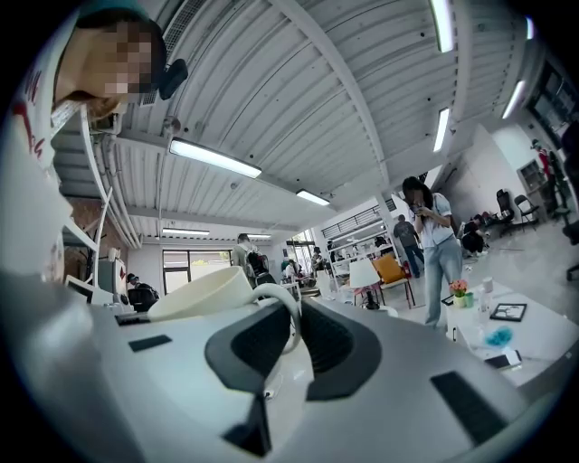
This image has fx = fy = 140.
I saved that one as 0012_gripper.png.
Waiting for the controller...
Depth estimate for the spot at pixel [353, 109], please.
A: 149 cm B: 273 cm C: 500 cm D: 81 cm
A
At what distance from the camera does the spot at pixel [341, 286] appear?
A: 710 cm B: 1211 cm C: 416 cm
C
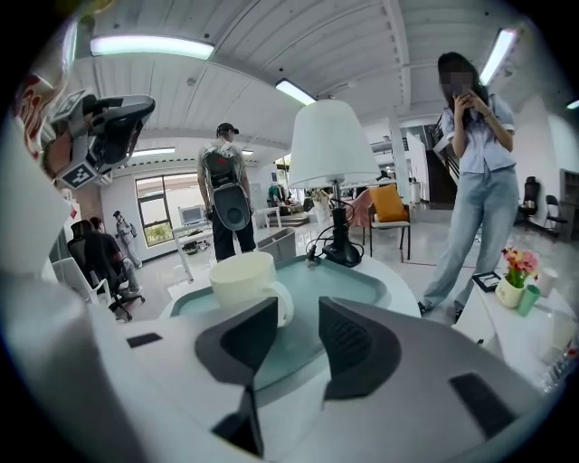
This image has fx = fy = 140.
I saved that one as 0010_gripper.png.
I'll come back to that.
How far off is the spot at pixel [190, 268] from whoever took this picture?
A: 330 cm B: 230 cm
B
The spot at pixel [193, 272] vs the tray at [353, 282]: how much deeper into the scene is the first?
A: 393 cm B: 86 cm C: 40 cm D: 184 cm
D
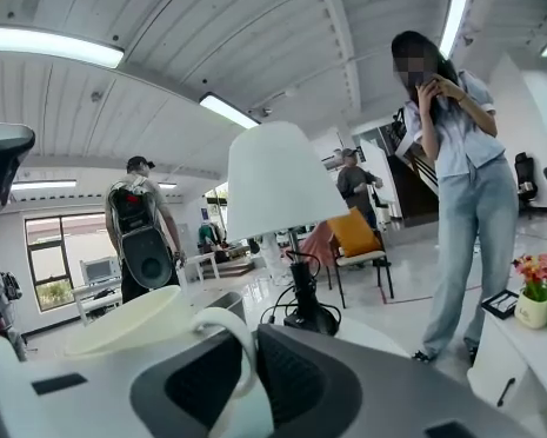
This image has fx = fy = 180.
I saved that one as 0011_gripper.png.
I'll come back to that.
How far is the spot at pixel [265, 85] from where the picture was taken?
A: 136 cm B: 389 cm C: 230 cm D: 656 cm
C
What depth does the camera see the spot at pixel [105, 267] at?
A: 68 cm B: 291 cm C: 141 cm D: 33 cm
C
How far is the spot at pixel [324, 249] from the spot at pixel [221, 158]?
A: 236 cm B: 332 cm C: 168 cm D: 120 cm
B
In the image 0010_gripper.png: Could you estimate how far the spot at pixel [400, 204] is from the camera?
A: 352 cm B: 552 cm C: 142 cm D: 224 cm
C
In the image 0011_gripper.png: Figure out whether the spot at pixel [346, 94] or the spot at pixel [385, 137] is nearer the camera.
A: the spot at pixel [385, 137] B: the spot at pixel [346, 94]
B
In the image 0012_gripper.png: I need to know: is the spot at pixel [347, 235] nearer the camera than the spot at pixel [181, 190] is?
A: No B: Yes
A
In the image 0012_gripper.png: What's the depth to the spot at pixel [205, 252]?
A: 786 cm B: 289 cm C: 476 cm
C
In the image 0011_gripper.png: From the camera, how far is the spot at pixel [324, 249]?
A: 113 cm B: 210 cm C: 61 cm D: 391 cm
B
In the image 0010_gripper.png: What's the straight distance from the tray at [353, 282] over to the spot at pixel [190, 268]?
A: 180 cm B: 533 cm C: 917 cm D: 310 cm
D
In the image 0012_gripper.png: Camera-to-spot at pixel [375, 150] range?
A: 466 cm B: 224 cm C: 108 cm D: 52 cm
B
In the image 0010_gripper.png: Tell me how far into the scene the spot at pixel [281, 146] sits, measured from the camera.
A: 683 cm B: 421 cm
B
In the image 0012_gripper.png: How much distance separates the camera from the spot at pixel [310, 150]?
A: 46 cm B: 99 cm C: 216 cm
C
